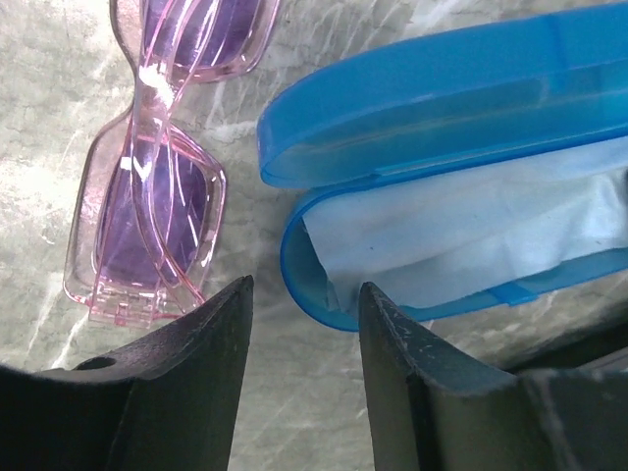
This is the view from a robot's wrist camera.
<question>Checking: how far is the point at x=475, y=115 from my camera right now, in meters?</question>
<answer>Approx. 0.137 meters.</answer>
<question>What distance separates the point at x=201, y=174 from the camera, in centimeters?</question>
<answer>Approx. 14.3 centimeters.</answer>
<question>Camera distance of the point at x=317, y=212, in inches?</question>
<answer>Approx. 5.4 inches.</answer>
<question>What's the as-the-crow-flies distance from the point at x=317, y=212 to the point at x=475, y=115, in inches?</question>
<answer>Approx. 2.4 inches.</answer>
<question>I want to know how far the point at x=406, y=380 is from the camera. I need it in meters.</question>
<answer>Approx. 0.070 meters.</answer>
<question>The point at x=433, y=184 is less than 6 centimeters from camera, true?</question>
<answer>No.</answer>
